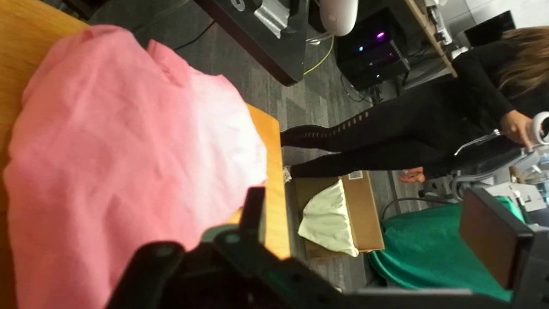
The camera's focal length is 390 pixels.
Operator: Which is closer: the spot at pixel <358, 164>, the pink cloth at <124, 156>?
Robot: The pink cloth at <124, 156>.
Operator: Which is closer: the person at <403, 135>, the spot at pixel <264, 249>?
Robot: The spot at pixel <264, 249>.
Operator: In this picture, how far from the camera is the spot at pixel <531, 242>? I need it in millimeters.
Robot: About 113 mm.
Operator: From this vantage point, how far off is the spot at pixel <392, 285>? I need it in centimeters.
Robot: About 216 cm.
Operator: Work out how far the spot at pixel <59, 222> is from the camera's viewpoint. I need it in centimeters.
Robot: About 19 cm.
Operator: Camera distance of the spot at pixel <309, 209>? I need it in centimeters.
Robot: About 202 cm.
